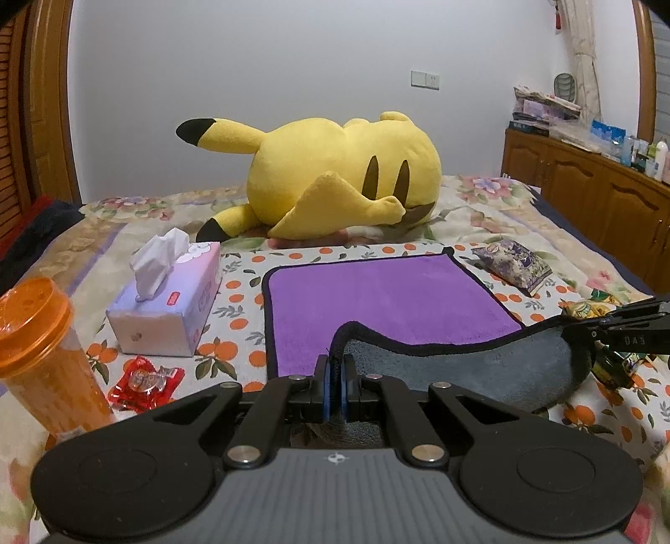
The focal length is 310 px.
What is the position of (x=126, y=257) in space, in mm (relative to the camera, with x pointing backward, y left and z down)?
(-482, 393, -61)

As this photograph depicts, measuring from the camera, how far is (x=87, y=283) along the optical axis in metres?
0.39

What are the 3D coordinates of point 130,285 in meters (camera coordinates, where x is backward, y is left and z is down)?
(-0.274, 0.217, -0.005)

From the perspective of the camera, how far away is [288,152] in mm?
494

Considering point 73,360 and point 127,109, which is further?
point 127,109

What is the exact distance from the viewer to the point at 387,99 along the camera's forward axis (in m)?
1.40

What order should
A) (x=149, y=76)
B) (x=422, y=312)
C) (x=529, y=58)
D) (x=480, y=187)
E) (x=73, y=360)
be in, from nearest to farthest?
(x=73, y=360), (x=422, y=312), (x=480, y=187), (x=149, y=76), (x=529, y=58)

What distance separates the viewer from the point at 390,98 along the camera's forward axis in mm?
1399

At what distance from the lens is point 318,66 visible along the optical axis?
125.0 centimetres

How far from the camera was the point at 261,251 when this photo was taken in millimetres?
483

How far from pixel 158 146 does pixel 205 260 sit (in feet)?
4.64

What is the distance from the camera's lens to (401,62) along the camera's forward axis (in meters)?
1.29

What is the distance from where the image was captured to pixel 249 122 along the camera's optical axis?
1344 millimetres

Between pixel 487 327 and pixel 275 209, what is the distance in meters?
0.40

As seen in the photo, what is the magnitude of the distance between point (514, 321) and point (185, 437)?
1.224 ft

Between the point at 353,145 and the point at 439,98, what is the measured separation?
130.0 centimetres

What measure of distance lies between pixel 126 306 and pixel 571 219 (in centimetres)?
171.5

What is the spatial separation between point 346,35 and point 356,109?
16.56 inches

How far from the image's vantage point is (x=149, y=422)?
6.4 cm

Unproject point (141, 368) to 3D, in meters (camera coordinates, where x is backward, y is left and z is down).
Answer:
(-0.244, 0.185, 0.074)

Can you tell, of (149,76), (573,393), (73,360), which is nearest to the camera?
(73,360)

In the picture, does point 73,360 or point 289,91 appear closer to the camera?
point 73,360
